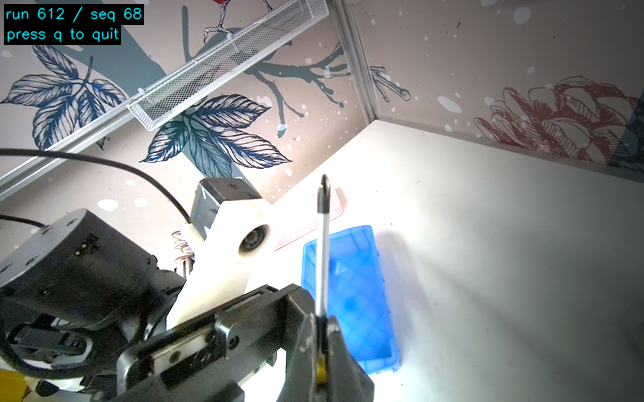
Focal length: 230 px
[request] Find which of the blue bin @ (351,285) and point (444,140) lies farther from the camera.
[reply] I think point (444,140).
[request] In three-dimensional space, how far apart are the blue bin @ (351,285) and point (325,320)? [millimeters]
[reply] My estimate is 325mm.
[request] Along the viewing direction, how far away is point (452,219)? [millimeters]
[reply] Estimated at 400mm.
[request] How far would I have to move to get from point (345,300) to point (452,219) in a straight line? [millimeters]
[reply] It comes to 231mm.
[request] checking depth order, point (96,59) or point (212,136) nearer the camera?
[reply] Point (96,59) is closest.
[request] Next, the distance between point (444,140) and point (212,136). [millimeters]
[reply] The distance is about 582mm.
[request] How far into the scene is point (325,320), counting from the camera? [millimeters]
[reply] Estimated at 92mm.
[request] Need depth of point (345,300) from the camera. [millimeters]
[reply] Approximately 384mm.
